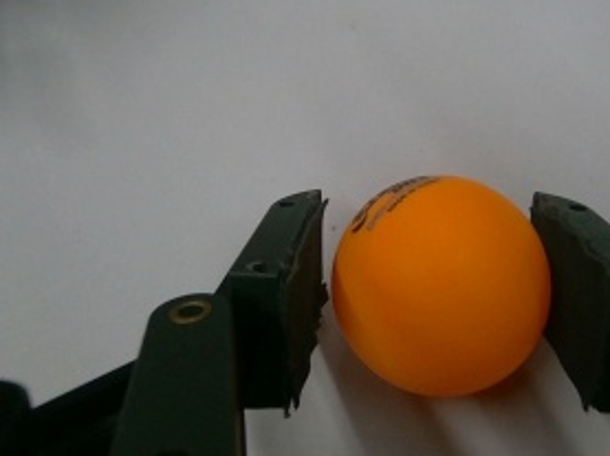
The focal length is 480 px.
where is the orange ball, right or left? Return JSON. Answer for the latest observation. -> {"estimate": "right"}
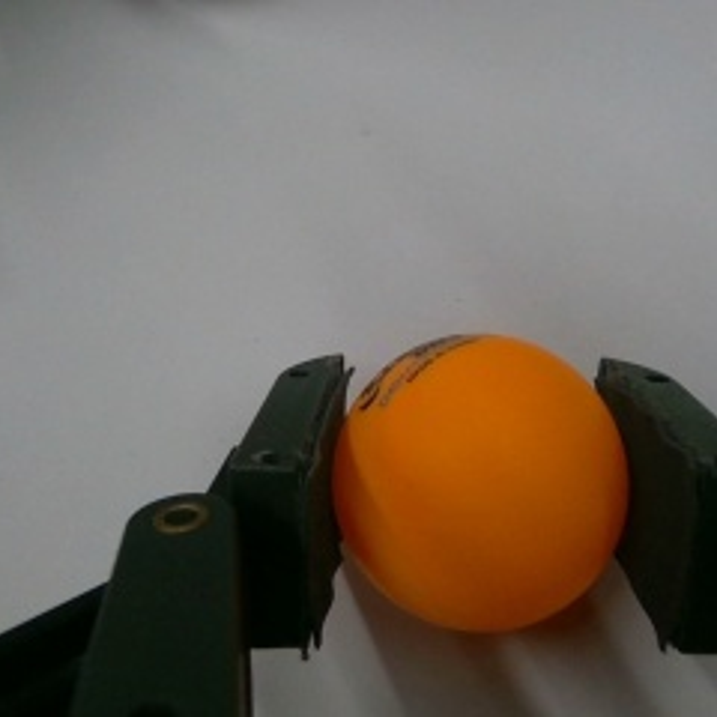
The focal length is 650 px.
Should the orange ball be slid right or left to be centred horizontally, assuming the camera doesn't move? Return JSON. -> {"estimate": "left"}
